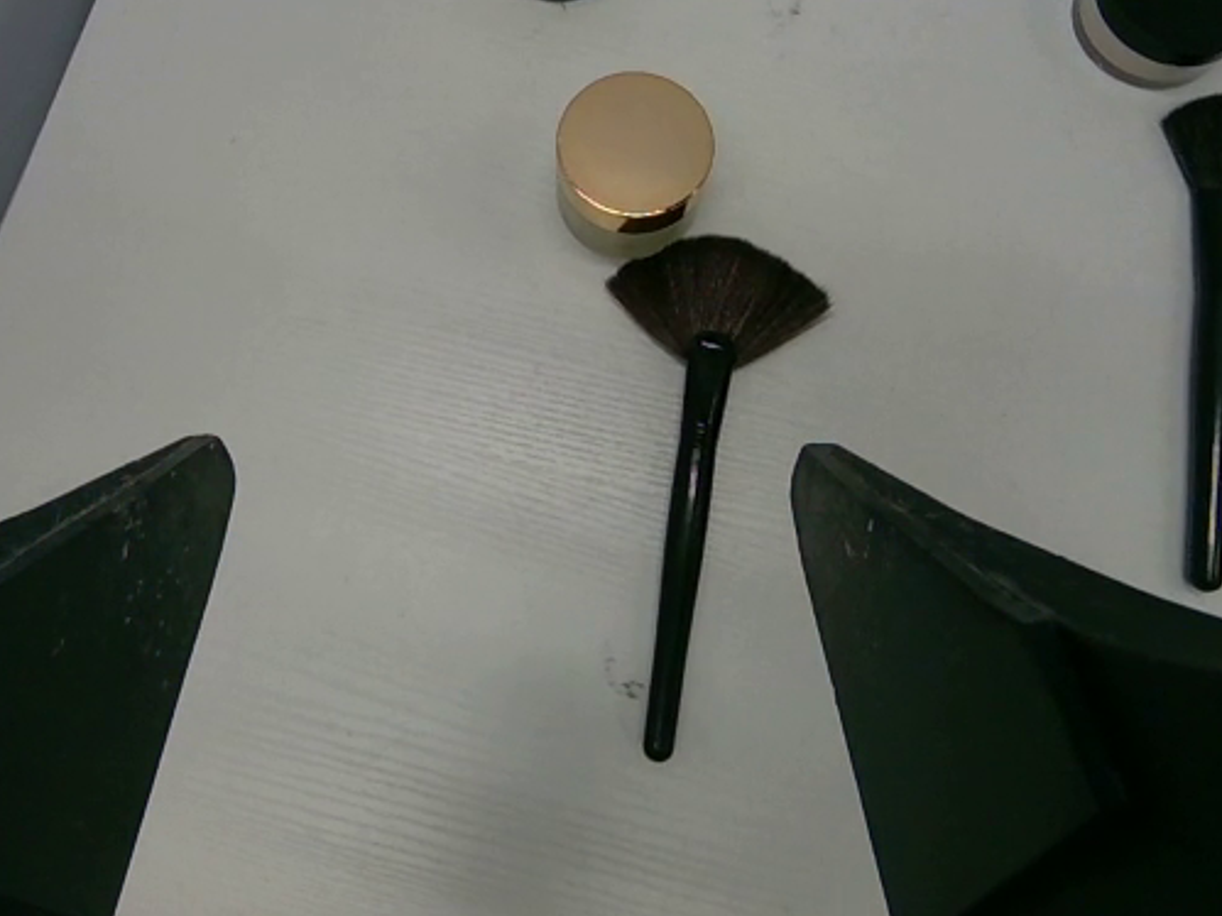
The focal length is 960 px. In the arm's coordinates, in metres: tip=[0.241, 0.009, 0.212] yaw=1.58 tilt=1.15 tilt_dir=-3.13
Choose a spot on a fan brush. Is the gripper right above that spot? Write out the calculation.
Fan brush: at (723, 292)
Spot straight below the gripper: (538, 545)
Offset right in the image ≈ 0.069 m
Offset up in the image ≈ 0.091 m
Image right, in the arm's axes = (cos(yaw), sin(yaw)) = (cos(1.58), sin(1.58)) = (-0.009, 1.000)
Image up, in the arm's axes = (-sin(yaw), cos(yaw)) = (-1.000, -0.009)
Move = offset right · image right + offset up · image up = 0.069 · (-0.009, 1.000) + 0.091 · (-1.000, -0.009) = (-0.092, 0.068) m
Goal = tip + move = (0.241, 0.009) + (-0.092, 0.068) = (0.149, 0.077) m
Distance to move = √((-0.092)² + 0.068²) = 0.114 m
Lined up (within 0.02 m)? 0.114 ≥ 0.02, so no
